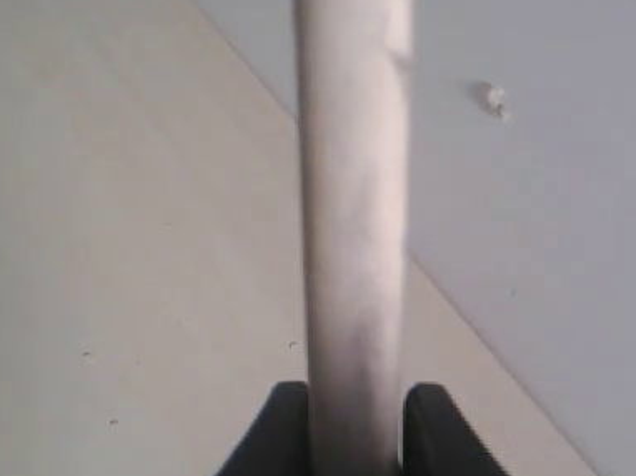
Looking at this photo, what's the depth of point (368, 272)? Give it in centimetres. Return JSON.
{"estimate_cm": 8.4}
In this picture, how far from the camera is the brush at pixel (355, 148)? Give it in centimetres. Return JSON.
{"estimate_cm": 7.9}
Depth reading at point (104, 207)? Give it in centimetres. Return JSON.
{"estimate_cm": 47.0}
